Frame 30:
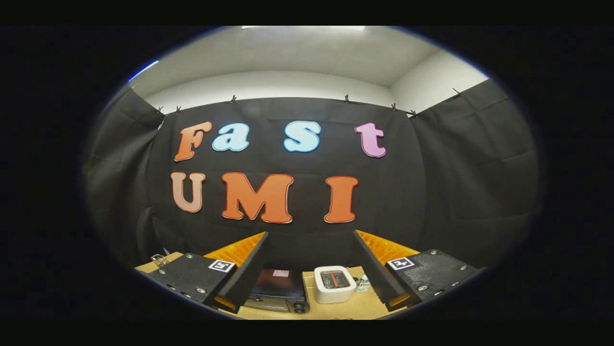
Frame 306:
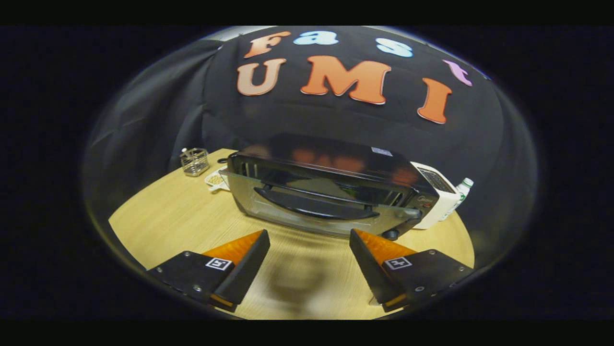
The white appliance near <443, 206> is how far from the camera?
0.249 m
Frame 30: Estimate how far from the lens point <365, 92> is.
1.519 m
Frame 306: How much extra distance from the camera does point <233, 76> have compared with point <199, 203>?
0.299 m
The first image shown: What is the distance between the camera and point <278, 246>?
0.754 m
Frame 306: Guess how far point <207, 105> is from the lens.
0.812 m
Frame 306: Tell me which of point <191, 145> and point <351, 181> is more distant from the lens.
point <191, 145>
